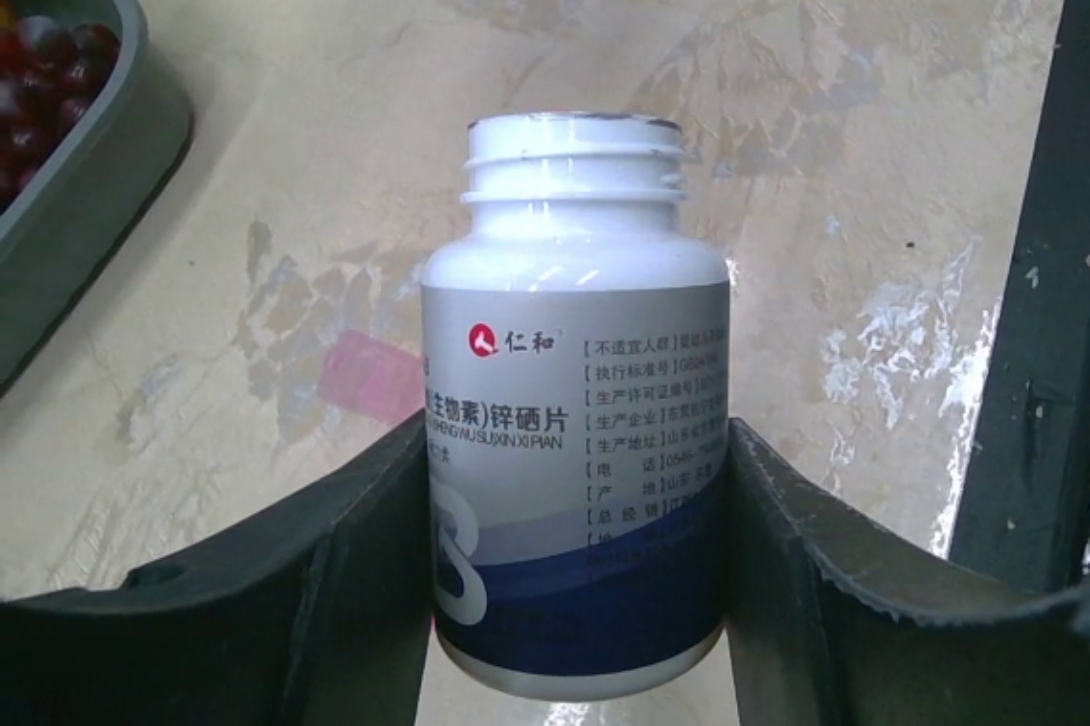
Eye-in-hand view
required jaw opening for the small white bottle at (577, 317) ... 4.7 cm
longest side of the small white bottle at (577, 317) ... 8.5 cm
